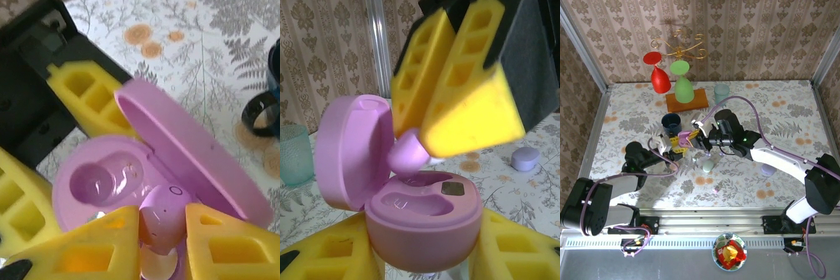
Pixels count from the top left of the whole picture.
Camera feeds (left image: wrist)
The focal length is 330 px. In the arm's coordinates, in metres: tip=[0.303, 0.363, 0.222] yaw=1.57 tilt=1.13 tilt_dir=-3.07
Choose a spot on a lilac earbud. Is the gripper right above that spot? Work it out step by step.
Lilac earbud: pixel (163, 211)
Going straight down, the gripper lands at: (161, 222)
Offset right in the image ~ 0.001 m
Offset up in the image ~ 0.000 m
Image right, in the arm's axes = (cos(yaw), sin(yaw)) = (cos(1.57), sin(1.57)) = (0.001, 1.000)
Image up, in the arm's axes = (-sin(yaw), cos(yaw)) = (-1.000, 0.001)
Move = offset right * image right + offset up * image up = 0.001 * (0.001, 1.000) + 0.000 * (-1.000, 0.001) = (0.000, 0.001) m
New position = tip + move = (0.303, 0.363) + (0.000, 0.001) = (0.303, 0.364) m
Length of the move = sqrt(0.000**2 + 0.001**2) = 0.001 m
Lined up (within 0.02 m)? 0.001 < 0.02, so yes
